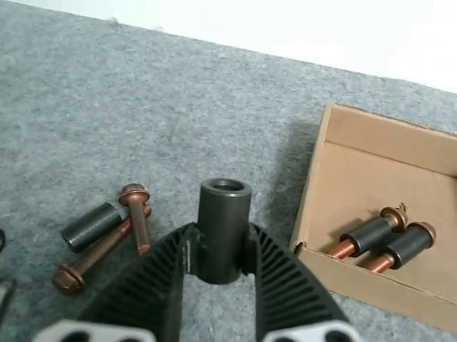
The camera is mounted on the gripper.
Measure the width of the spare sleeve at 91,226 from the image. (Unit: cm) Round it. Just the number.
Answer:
2
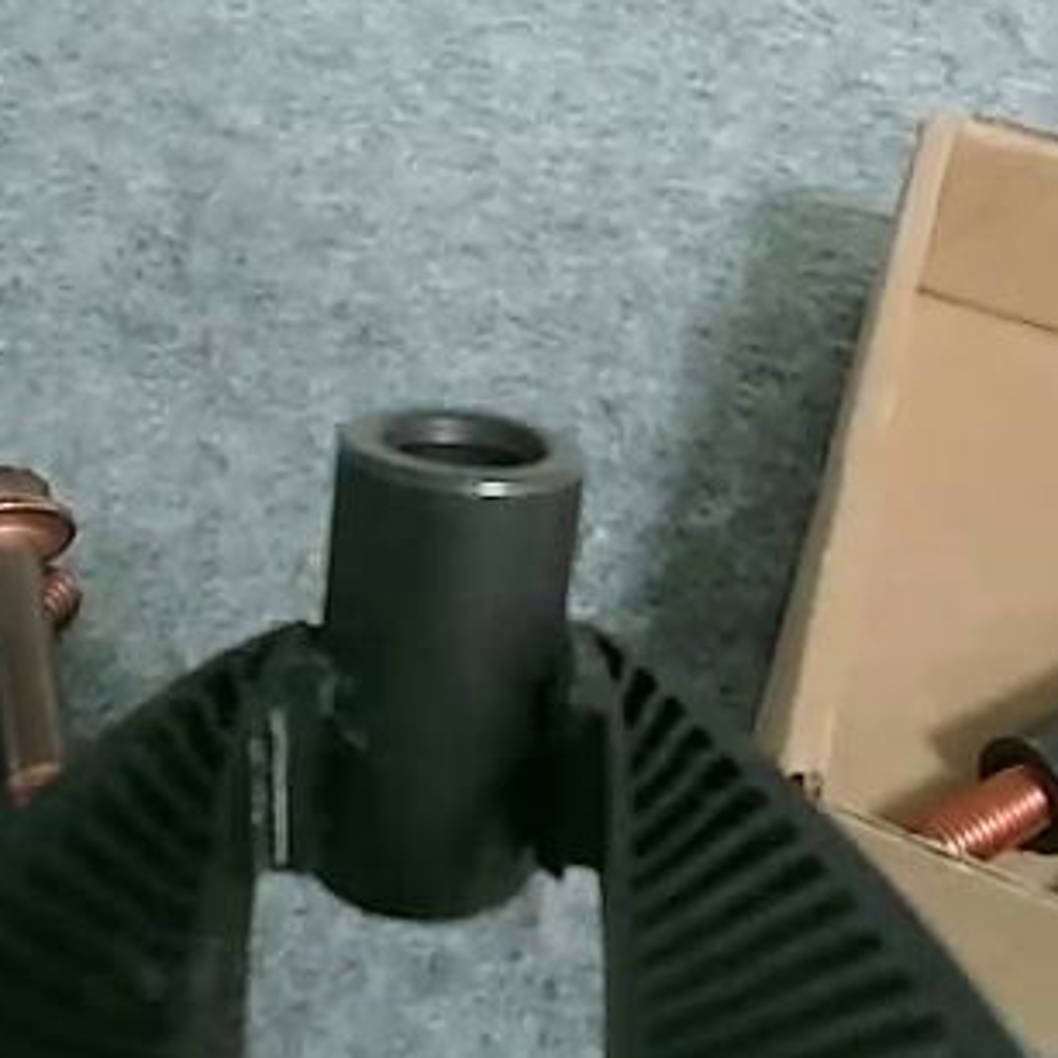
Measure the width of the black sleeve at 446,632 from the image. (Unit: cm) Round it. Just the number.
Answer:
2
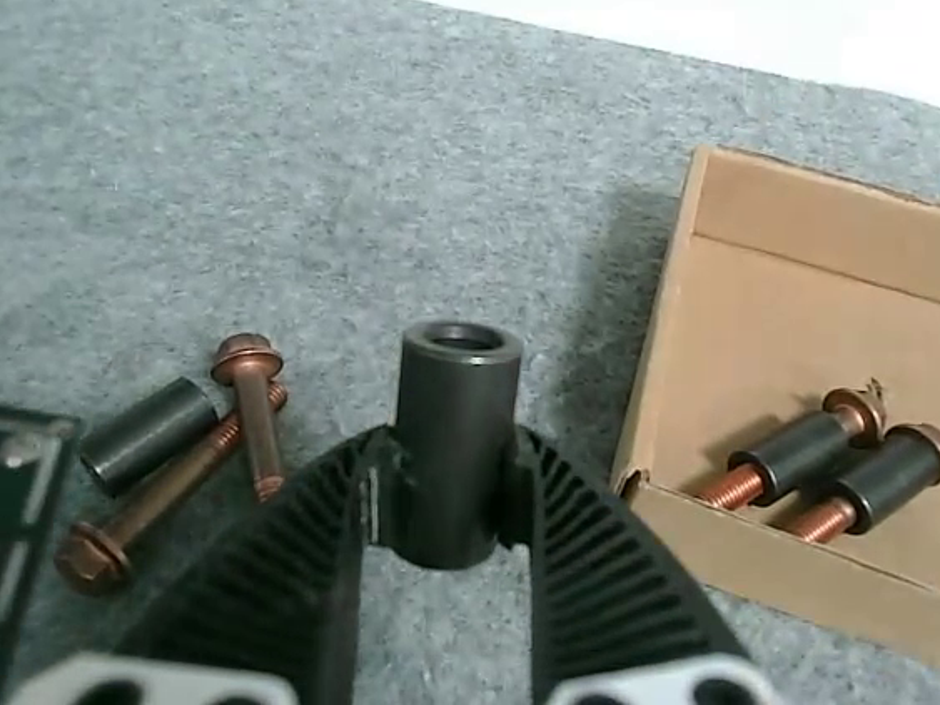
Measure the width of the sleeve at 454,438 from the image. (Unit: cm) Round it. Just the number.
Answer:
2
